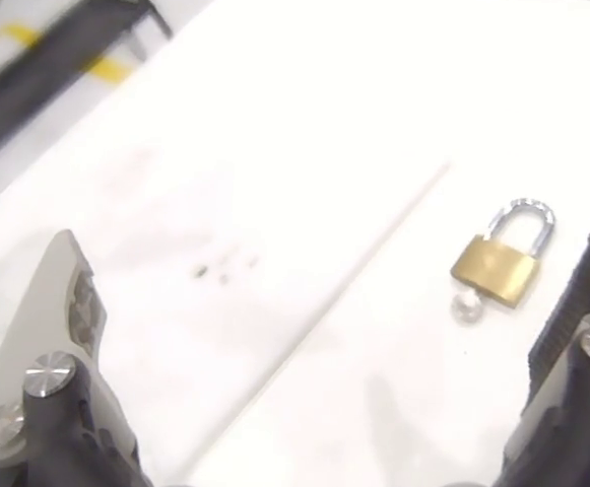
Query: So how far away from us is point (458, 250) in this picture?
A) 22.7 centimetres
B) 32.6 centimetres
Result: B
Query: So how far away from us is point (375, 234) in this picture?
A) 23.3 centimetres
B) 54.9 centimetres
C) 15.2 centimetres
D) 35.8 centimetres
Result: D
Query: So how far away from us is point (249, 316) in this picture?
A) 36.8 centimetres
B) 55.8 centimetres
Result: A
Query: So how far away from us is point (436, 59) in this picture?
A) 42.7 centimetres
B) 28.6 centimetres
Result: A
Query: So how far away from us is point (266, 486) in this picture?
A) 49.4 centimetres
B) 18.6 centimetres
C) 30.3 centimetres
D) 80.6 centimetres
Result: C
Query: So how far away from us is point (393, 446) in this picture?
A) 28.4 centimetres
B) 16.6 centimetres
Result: A
